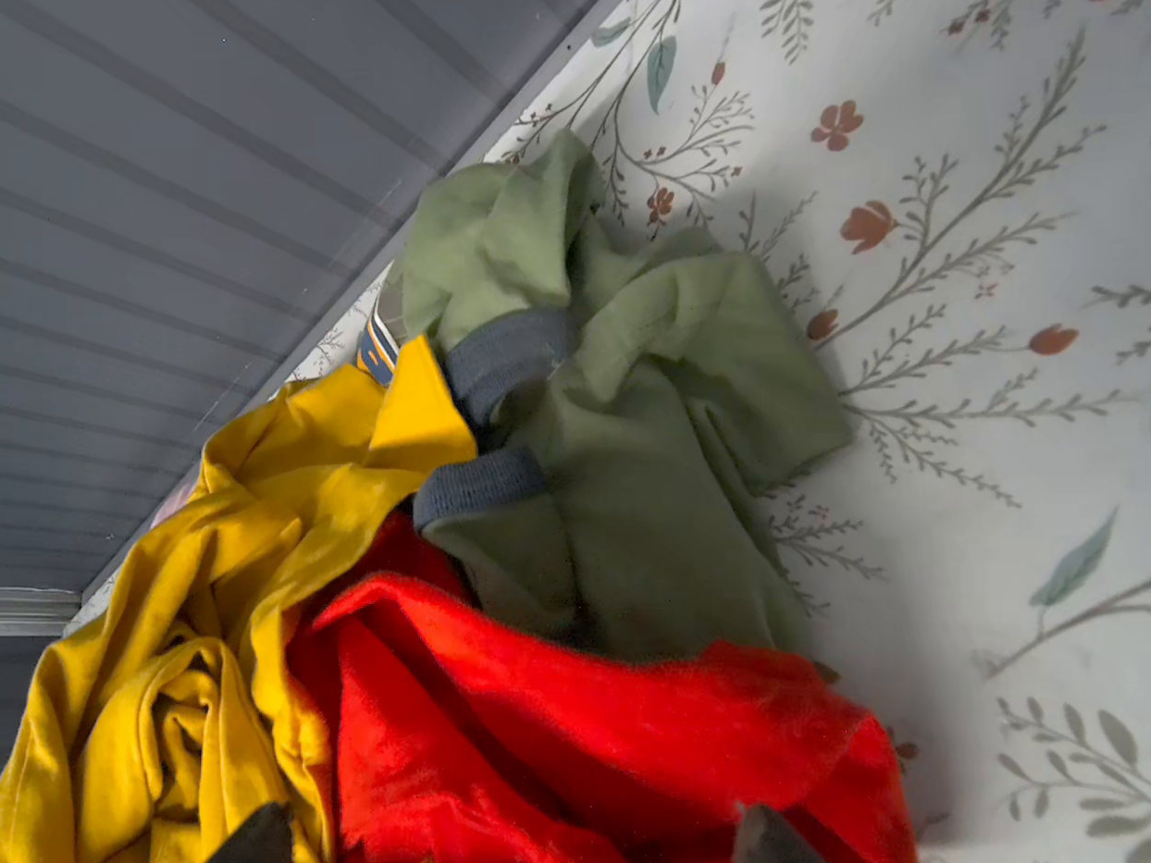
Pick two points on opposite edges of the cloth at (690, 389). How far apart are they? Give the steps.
True size: about 12.6 cm
Opposite edges: (465, 411), (824, 377)
Size in the image = sqrt((824 - 465)^2 + (411 - 377)^2) = 361 px
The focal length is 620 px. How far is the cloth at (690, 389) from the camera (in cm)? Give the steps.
Distance = focal length * true size / size in the image = 620 * 12.6 / 361 = 21.6 cm
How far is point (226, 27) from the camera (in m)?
0.314
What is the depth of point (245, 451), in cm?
31.3
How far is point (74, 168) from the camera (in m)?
0.359
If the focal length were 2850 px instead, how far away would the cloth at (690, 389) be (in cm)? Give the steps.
Distance = focal length * true size / size in the image = 2850 * 12.6 / 361 = 99.5 cm
